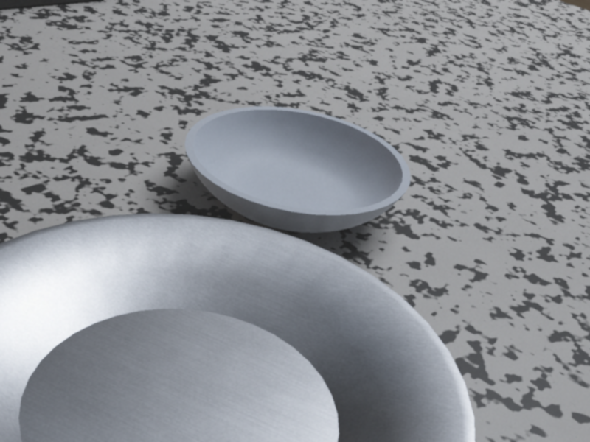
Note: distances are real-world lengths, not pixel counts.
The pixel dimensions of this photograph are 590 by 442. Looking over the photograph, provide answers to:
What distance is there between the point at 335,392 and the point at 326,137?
14.4 centimetres

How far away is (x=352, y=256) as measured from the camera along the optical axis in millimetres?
300

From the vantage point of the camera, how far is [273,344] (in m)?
0.245

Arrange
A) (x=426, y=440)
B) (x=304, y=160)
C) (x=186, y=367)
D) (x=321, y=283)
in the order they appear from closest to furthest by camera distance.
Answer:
(x=426, y=440) → (x=186, y=367) → (x=321, y=283) → (x=304, y=160)

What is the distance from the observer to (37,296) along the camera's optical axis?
0.235 m

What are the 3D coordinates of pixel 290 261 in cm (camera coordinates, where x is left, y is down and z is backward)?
(0.1, 1.3, -26.4)

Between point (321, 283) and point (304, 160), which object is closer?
point (321, 283)

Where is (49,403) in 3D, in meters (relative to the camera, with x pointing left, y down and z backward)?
(0.062, 0.046, -0.211)

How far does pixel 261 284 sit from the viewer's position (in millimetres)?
258

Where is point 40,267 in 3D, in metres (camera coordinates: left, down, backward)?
(0.074, 0.013, -0.242)

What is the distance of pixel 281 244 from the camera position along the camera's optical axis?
26.8 centimetres

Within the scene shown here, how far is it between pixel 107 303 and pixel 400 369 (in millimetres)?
87

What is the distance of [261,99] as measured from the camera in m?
0.407

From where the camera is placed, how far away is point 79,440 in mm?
202

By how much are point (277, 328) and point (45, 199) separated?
106mm

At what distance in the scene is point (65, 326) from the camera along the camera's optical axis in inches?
9.23

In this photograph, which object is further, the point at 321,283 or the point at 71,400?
the point at 321,283

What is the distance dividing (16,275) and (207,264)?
5.7cm

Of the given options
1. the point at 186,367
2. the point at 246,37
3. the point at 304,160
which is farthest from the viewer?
the point at 246,37

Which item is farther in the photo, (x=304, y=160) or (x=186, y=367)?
(x=304, y=160)

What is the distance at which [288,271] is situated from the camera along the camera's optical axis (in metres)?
0.261

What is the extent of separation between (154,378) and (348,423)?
2.10 inches
